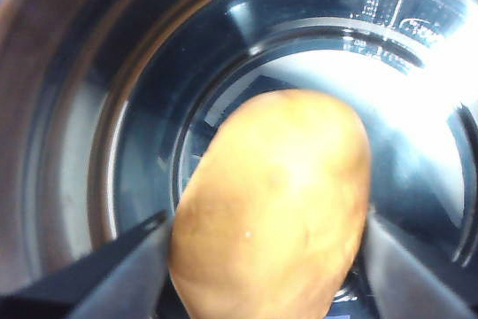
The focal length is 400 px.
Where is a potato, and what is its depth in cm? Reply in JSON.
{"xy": [269, 222], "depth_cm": 11.1}
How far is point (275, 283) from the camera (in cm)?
11.1
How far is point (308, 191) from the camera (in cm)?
11.3
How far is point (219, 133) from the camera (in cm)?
13.2
